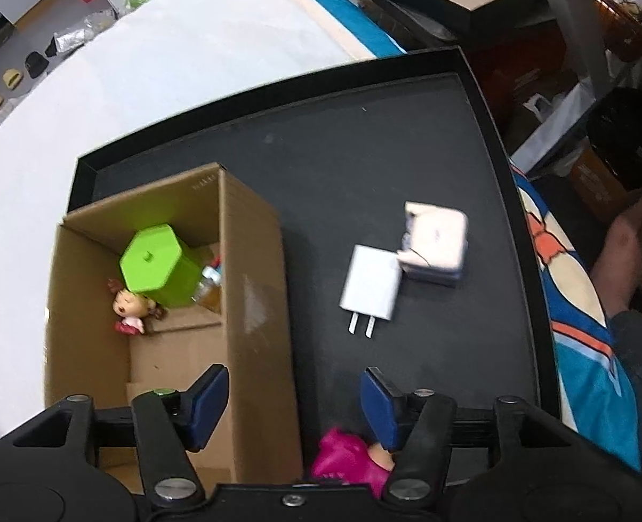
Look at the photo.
nearer the camera? pixel (x=181, y=83) or pixel (x=598, y=380)
Answer in a sentence. The closer one is pixel (x=598, y=380).
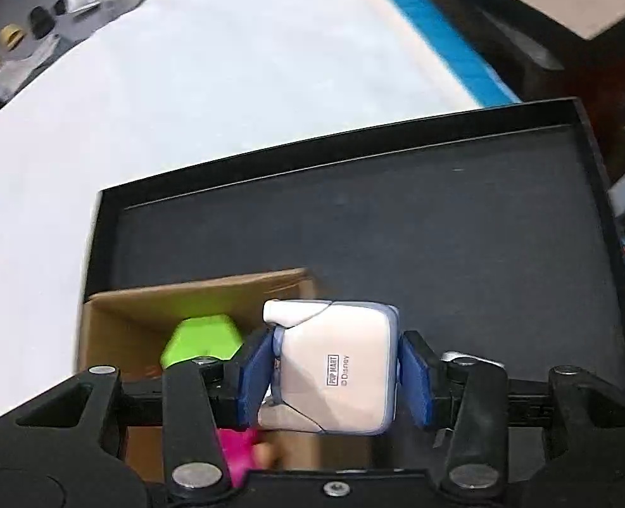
nearer the camera? pixel (x=472, y=402) or pixel (x=145, y=121)
Answer in a sentence. The closer one is pixel (x=472, y=402).
